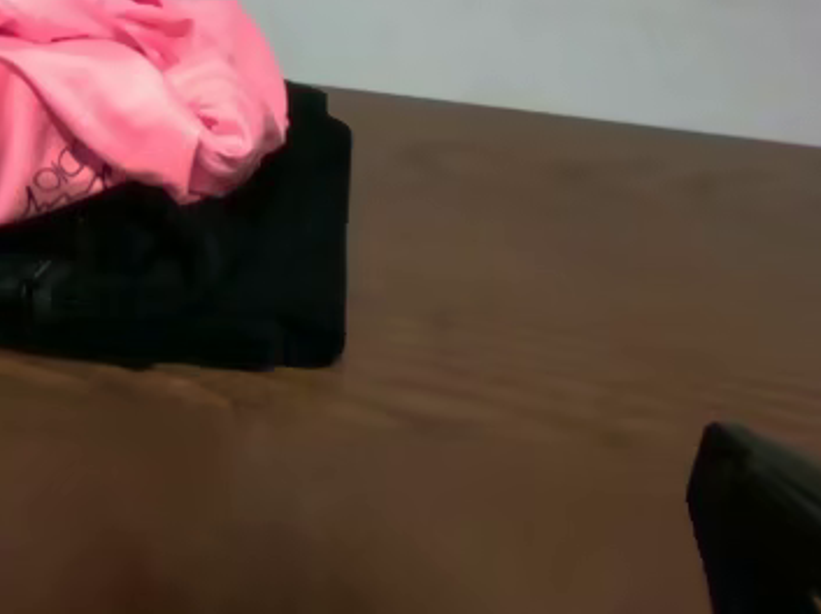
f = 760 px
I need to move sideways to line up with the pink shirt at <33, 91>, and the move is eleven centimetres left.
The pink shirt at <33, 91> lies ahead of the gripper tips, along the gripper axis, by twenty centimetres.
